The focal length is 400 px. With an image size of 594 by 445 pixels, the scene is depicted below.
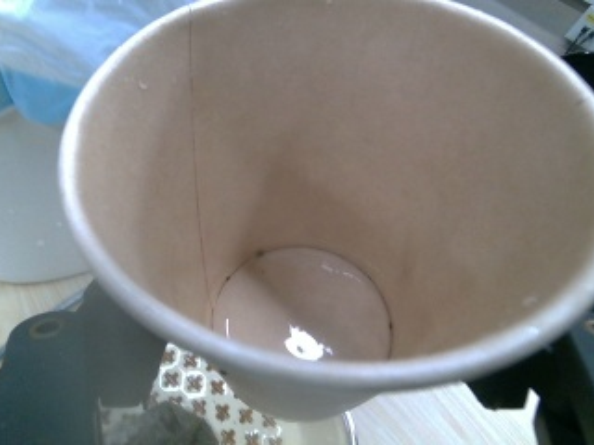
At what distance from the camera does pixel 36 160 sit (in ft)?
0.664

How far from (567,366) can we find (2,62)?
19.1 cm

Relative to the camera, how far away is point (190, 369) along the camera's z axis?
0.632ft

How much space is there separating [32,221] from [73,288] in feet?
0.268

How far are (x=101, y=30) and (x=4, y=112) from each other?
5.8 cm

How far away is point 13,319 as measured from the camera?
0.898ft

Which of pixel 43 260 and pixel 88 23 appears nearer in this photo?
pixel 88 23

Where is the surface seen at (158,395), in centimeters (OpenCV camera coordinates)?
(-6.4, 8.1, 18.2)

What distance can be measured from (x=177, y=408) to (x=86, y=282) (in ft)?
0.582

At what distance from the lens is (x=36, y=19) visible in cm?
14.1

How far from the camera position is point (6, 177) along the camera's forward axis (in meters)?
0.202

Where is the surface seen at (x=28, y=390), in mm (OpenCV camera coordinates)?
(-36, 22, 50)

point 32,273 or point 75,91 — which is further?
point 32,273

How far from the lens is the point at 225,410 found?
0.187m

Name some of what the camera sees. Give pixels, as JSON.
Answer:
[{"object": "cup", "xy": [349, 203]}]

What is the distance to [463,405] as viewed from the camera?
0.991ft

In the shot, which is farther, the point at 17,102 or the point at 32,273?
the point at 32,273

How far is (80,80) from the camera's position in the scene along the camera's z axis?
6.24 inches
